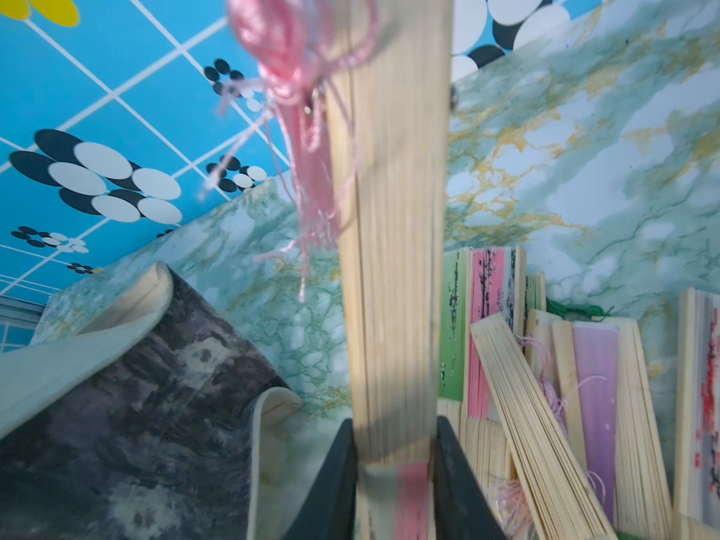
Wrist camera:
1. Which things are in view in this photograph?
The photograph shows bamboo folding fans, tassels, black gripper fingers, a curled sheet with a dark mottled side, a marble-patterned surface and blue patterned tiles.
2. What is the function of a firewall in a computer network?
A firewall monitors network traffic and blocks connections that its security rules do not permit.
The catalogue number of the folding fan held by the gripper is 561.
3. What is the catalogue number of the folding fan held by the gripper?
The catalogue number of the held folding fan is 561.
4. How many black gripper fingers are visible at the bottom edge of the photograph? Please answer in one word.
Two
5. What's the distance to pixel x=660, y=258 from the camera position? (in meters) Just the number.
0.187
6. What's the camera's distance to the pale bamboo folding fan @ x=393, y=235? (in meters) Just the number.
0.064
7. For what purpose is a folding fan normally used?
Cooling oneself by moving air
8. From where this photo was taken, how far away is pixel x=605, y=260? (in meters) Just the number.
0.202
